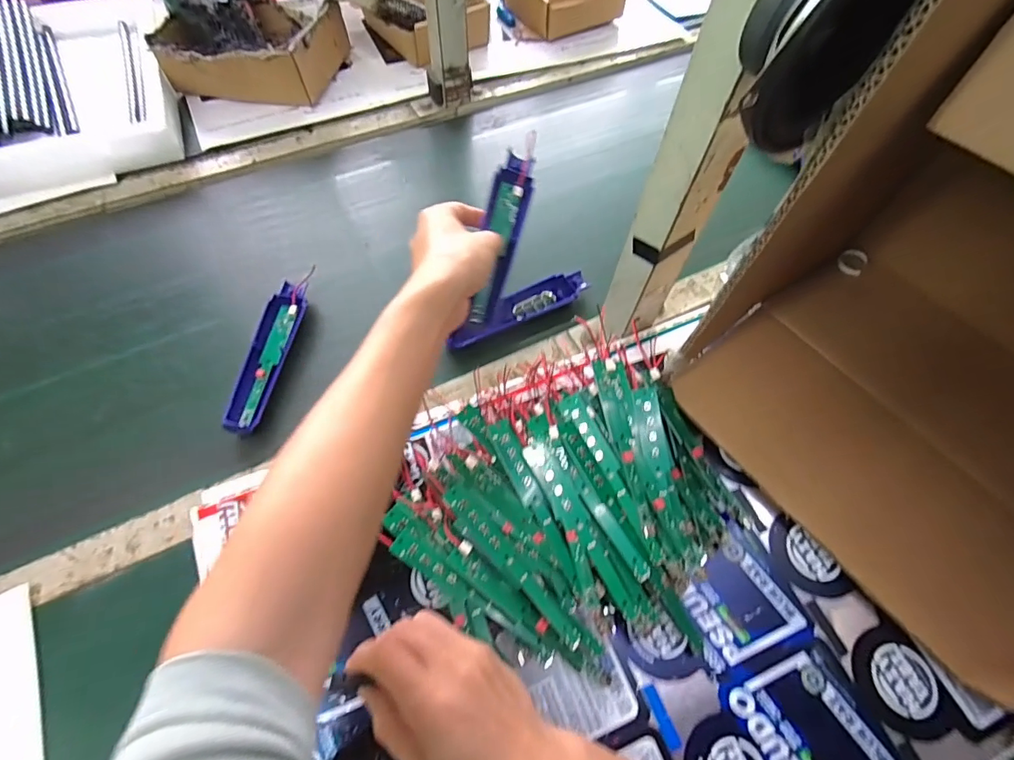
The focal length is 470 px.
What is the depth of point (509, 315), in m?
0.493
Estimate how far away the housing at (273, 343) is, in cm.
46.3
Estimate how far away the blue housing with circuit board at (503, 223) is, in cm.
42.9
